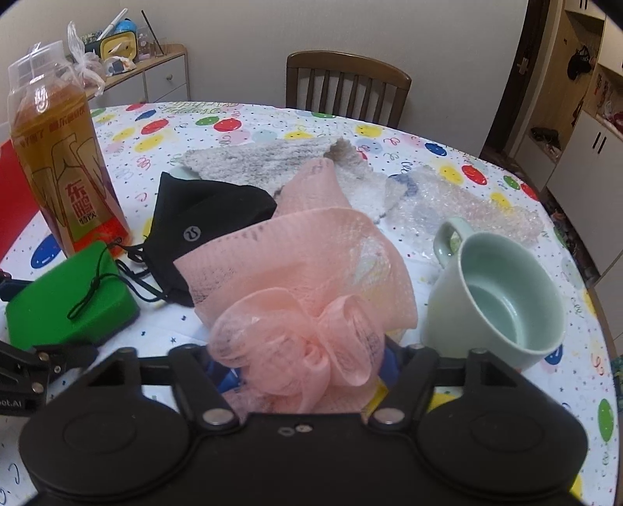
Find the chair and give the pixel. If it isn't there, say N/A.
<347, 90>
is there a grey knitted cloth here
Yes
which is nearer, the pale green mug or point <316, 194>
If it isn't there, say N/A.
Point <316, 194>
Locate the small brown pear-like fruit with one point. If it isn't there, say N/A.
N/A
